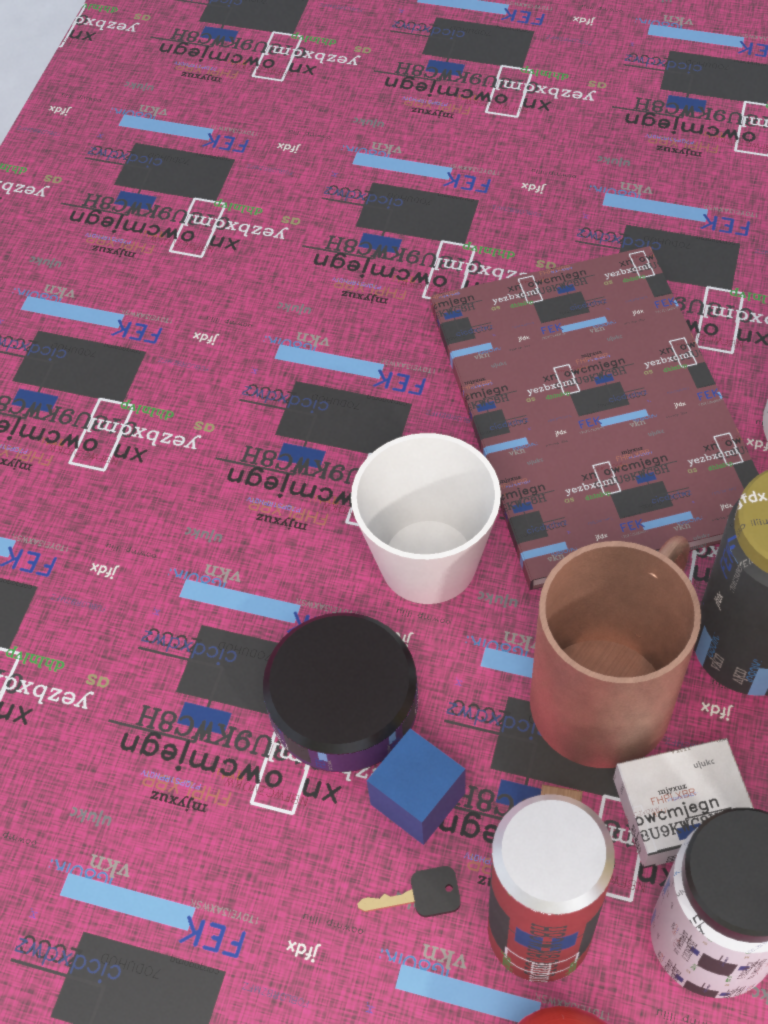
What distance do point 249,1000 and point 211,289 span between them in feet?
1.565

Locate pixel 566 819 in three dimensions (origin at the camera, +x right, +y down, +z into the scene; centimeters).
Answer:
(8.0, 13.4, 59.6)

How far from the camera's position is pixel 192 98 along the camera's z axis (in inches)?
41.18

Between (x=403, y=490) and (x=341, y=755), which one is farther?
(x=403, y=490)

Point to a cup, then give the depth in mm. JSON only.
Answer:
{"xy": [426, 513], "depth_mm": 827}

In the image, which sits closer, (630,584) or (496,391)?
(630,584)

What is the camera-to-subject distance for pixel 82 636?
80.6 cm

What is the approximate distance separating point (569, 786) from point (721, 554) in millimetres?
155

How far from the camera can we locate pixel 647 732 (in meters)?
0.716

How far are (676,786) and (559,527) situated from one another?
174 millimetres

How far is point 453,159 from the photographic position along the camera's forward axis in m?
0.998

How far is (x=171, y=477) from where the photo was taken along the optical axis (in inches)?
33.96

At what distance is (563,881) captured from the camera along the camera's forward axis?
22.90 inches

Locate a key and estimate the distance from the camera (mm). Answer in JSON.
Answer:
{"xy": [423, 894], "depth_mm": 712}

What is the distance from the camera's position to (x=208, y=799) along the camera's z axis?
2.458 ft

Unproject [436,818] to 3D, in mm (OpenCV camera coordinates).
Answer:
(28, 162, 720)

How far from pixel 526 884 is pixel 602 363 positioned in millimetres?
398

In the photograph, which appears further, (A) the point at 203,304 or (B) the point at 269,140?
(B) the point at 269,140

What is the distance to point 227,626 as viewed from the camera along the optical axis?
80.5 cm
